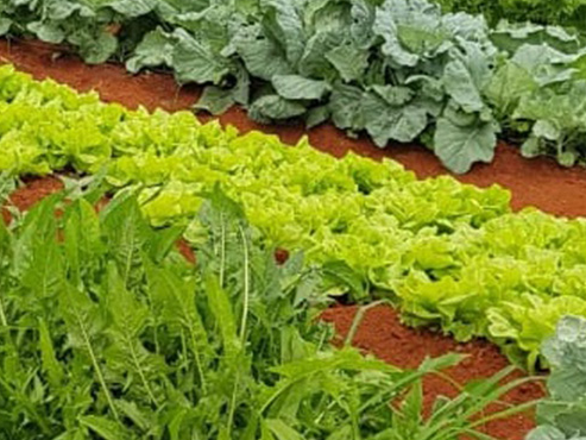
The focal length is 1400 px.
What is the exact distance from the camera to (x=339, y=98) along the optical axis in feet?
22.7

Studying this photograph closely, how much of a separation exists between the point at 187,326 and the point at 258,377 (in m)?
0.24

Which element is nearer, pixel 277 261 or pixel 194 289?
pixel 194 289

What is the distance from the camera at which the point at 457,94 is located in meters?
6.46

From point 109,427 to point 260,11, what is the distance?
462 cm

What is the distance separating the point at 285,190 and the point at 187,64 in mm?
2166

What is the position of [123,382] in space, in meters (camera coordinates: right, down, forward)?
(-0.39, 0.37, 3.22)

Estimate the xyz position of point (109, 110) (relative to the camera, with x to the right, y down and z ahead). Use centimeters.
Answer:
(-80, -48, 619)

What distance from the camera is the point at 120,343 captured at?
3093mm

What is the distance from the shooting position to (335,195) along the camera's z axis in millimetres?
5299

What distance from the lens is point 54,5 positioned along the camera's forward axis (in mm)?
7928

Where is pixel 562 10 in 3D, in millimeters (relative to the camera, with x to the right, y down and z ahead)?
(1569, -1222, 8090)

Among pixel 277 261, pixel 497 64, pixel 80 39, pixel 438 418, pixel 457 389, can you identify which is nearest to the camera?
pixel 438 418

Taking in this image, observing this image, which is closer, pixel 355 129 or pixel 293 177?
pixel 293 177

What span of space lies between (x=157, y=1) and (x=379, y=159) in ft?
6.43

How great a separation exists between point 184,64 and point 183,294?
14.0ft

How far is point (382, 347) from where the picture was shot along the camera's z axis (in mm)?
4491

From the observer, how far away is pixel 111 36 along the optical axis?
8003 mm

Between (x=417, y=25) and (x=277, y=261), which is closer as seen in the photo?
(x=277, y=261)

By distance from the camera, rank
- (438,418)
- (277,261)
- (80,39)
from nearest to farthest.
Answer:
(438,418), (277,261), (80,39)

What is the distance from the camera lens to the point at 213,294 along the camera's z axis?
3124mm

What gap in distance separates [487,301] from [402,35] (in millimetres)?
2551

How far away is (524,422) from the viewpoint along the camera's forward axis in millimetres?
4013
